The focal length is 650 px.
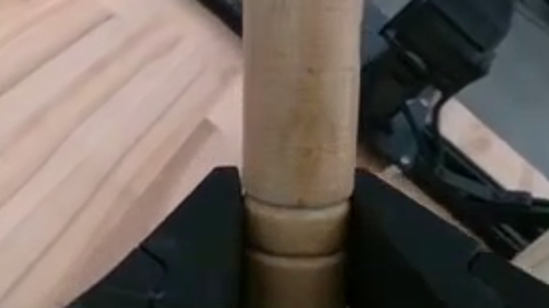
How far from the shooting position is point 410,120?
2.058ft

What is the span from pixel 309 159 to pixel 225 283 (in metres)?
0.021

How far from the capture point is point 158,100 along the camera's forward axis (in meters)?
0.502

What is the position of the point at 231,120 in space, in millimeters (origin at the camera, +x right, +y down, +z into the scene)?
(-36, -29, 537)

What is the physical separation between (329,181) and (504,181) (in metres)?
0.688

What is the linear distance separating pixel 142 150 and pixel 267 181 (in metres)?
0.390

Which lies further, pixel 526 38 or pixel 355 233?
pixel 526 38

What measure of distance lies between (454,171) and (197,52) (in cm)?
29.2

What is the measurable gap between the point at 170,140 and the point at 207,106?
5.6 centimetres

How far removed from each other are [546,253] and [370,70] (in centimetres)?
20.8

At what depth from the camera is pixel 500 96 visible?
289.1cm

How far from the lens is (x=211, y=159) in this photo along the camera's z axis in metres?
0.501

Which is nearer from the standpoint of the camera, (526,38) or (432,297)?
(432,297)

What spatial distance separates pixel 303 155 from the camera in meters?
0.086

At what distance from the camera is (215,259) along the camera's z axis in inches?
2.91

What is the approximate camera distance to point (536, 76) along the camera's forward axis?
3.248 meters

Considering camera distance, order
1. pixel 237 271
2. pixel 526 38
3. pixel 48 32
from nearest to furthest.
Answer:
pixel 237 271, pixel 48 32, pixel 526 38

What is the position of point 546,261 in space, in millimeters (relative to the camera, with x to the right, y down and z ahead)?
(215, 84, 536)

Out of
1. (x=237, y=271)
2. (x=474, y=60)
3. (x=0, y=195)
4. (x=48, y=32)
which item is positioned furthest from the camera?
(x=474, y=60)

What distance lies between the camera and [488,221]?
64.0 centimetres

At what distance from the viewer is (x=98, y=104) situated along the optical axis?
0.465m

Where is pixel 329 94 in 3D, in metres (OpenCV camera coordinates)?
(0.007, -0.008, 0.085)
